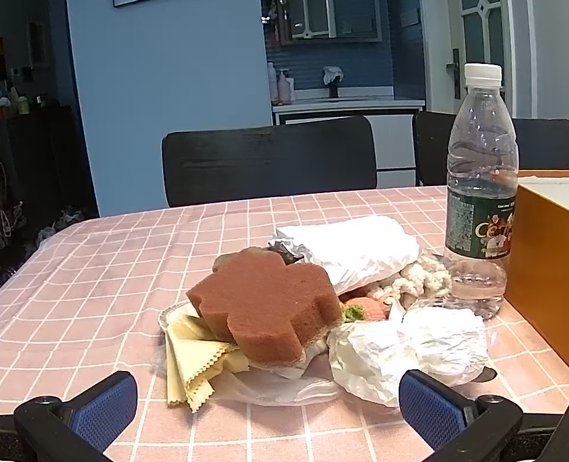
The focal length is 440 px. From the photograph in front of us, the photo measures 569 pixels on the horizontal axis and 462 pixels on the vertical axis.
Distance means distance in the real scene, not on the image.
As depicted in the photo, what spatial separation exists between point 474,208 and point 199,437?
0.923 feet

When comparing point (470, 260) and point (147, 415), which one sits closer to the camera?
point (147, 415)

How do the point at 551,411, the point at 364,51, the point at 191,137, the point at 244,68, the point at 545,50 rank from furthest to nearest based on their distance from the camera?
the point at 364,51
the point at 244,68
the point at 545,50
the point at 191,137
the point at 551,411

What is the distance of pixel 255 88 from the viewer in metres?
1.986

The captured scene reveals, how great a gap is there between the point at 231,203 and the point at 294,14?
203.1 centimetres

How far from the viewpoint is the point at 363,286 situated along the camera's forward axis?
37.8cm

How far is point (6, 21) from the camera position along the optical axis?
2871 mm

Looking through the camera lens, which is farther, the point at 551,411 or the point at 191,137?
the point at 191,137

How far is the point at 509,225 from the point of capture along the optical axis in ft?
1.144

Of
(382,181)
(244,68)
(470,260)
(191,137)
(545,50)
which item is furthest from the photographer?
(382,181)

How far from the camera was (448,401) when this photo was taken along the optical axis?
0.101 m

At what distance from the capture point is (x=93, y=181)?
2085 mm

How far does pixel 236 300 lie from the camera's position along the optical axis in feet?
1.041

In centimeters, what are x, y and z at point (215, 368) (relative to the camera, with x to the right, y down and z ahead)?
(-5.0, 10.1, 30.8)

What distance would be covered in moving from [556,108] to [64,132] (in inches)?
135.16

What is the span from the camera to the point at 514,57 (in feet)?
4.137

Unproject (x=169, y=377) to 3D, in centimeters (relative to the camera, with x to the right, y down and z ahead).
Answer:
(-8.8, 11.2, 31.5)

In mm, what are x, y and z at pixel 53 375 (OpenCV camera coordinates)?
(-209, 127, 343)

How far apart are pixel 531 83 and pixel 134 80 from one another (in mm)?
1677

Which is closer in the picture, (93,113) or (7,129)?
(93,113)

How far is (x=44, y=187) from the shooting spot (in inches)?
117.83

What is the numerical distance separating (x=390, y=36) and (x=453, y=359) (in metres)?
2.582

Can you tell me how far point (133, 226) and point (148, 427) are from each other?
490 mm
